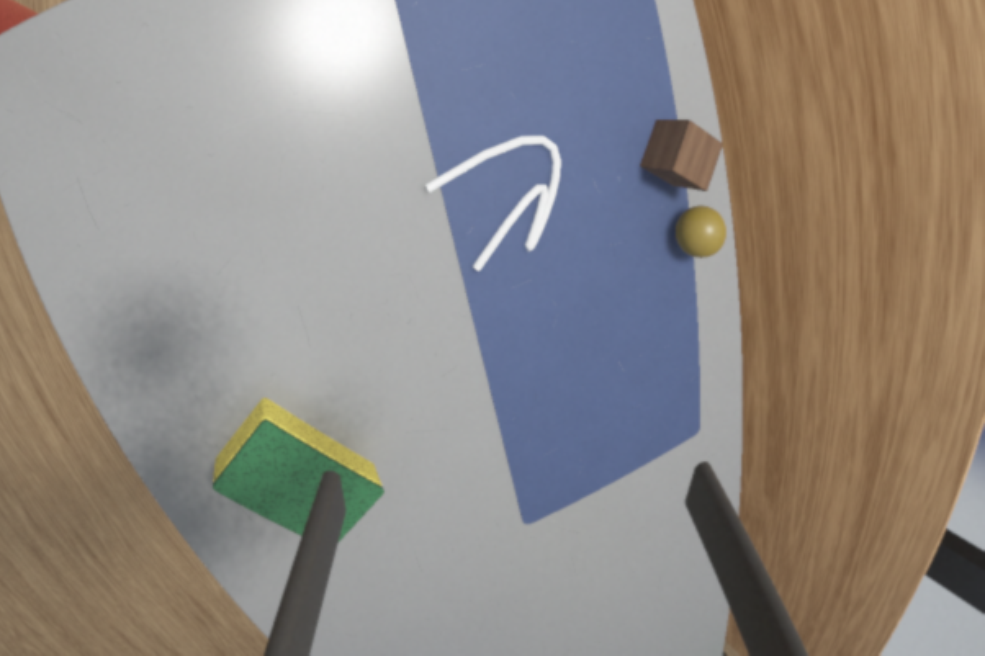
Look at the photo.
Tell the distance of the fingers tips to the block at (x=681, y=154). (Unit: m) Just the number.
0.324

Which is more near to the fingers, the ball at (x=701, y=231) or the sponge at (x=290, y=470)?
sponge

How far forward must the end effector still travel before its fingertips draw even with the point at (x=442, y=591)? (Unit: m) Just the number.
0.233

